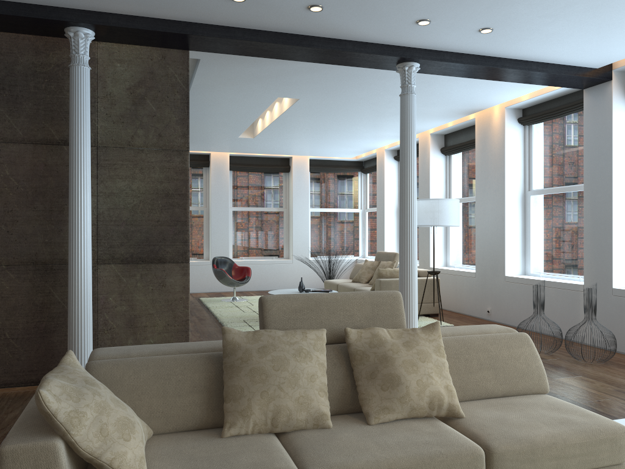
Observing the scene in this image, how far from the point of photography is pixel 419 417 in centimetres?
252

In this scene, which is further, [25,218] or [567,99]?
[567,99]

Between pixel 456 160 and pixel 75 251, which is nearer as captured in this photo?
pixel 75 251

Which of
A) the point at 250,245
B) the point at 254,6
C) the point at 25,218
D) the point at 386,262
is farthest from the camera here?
the point at 250,245

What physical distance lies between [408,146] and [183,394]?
3527 mm

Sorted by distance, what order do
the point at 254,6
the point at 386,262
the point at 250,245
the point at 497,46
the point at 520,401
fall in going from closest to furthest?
1. the point at 520,401
2. the point at 254,6
3. the point at 497,46
4. the point at 386,262
5. the point at 250,245

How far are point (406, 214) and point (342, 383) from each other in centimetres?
283

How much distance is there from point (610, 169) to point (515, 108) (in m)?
2.05

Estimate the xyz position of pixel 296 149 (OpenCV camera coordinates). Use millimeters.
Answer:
(-322, -1749, 11196)

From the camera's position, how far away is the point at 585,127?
20.1 ft

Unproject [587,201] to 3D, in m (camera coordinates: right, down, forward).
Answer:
(3.10, -0.37, 6.10)

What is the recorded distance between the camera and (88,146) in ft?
14.3

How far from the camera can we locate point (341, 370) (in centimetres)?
266

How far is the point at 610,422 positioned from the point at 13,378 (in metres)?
4.31

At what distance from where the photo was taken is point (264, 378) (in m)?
2.38

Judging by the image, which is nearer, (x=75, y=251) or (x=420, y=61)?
(x=75, y=251)

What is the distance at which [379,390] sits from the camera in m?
2.51

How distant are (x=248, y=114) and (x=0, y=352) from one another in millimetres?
4687

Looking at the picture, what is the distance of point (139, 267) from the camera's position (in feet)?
15.5

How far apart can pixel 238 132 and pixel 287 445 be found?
24.8ft

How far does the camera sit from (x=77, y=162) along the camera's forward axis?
4306 millimetres

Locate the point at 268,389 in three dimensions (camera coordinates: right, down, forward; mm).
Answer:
(-190, 674, 2359)

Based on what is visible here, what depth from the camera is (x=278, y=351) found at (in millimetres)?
2467
